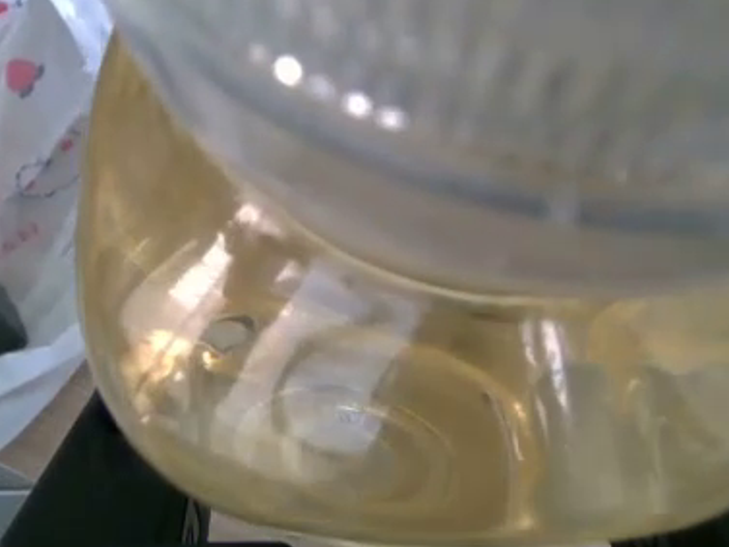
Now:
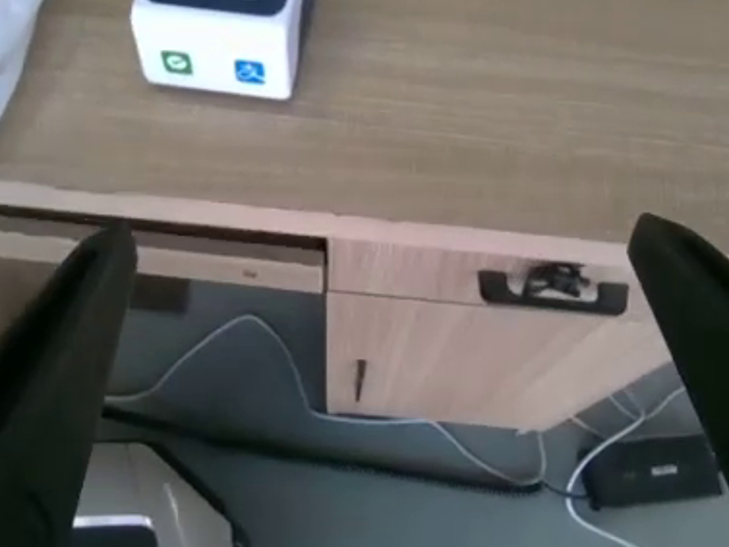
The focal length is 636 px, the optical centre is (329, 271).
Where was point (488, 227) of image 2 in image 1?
out of view
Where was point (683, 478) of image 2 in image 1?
out of view
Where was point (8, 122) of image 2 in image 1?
[29, 426]
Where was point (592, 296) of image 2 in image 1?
out of view
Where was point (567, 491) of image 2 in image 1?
out of view
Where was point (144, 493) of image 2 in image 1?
out of view
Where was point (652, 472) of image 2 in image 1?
out of view
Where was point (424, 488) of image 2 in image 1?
out of view
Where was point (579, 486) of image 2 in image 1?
out of view
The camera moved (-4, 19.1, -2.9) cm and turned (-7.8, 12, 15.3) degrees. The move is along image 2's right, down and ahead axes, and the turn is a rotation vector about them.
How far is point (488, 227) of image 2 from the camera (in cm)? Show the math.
Same point in image 1: out of view, so can't triangulate
Depth by eye ≈ 36.5 cm
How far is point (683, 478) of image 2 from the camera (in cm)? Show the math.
Same point in image 1: out of view, so can't triangulate
Depth by eye ≈ 100.0 cm
